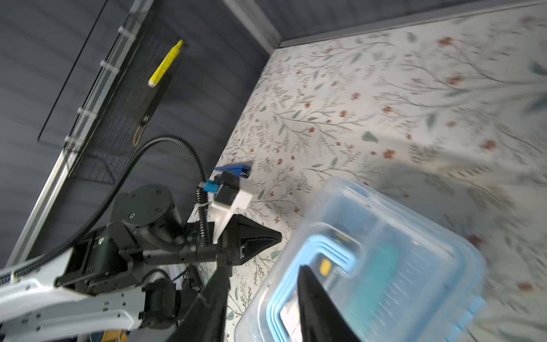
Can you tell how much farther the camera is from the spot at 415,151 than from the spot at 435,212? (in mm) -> 38 millimetres
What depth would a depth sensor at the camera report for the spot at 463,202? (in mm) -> 239 millimetres
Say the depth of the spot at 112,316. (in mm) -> 372 millimetres
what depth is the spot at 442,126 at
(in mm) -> 279 millimetres
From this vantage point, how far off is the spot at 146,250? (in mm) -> 268 millimetres
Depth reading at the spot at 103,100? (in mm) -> 499 millimetres
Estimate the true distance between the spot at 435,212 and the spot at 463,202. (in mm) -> 30 millimetres
